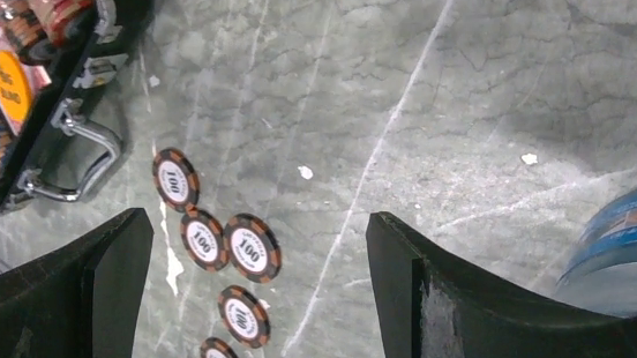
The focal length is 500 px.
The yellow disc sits 0.263 m from the gripper's fingertips.
